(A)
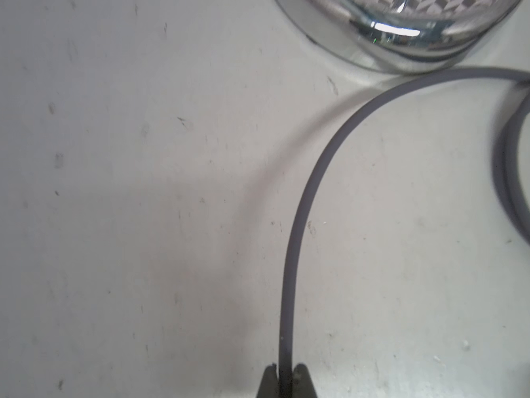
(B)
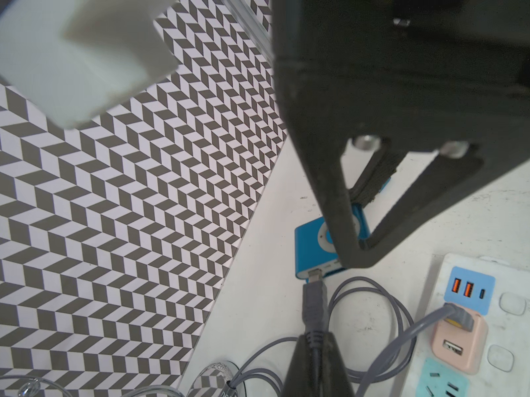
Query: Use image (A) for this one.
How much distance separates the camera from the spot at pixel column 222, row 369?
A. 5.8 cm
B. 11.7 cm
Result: B.
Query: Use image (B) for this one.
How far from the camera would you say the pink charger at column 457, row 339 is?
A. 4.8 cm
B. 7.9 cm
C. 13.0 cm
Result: C.
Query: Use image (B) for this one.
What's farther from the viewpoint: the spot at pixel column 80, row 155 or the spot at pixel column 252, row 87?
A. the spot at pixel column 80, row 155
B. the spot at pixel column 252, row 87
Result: B.
